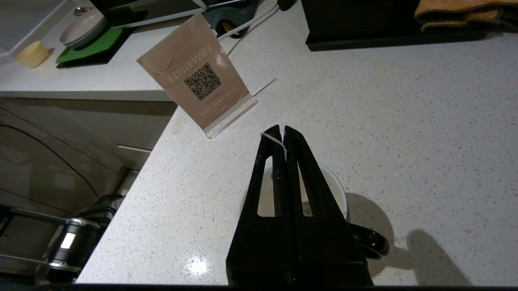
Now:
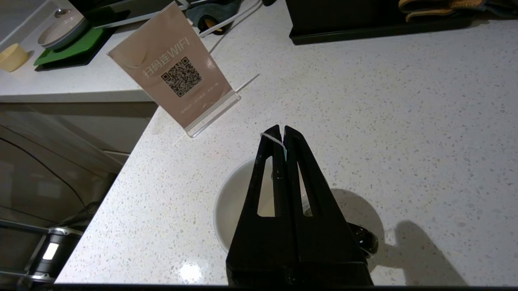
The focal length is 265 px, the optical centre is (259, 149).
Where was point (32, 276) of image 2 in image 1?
[50, 264]
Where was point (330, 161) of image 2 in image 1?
[343, 167]
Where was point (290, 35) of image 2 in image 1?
[306, 42]
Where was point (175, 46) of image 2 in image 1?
[198, 53]
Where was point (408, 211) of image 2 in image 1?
[417, 216]
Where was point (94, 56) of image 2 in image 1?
[113, 55]
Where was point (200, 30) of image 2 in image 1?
[218, 33]
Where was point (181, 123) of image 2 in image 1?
[200, 124]
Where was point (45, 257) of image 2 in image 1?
[63, 246]
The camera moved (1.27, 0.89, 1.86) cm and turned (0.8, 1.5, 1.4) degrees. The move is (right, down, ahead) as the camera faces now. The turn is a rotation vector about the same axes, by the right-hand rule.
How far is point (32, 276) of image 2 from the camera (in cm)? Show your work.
In image 1: (50, 264)
Lens distortion: small
With the camera's turn undone = (50, 264) rotated by (-0.8, -1.5, -1.4) degrees = (40, 276)
Shift in x = 40 - 32 = 8 px, too small to triangulate
Depth by eye ~ 87.5 cm
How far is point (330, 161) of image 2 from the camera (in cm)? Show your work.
In image 1: (343, 167)
Lens distortion: small
With the camera's turn undone = (343, 167) rotated by (-0.8, -1.5, -1.4) degrees = (336, 169)
Shift in y = 169 - 161 = 8 px, too small to triangulate
Depth by eye ~ 29.7 cm
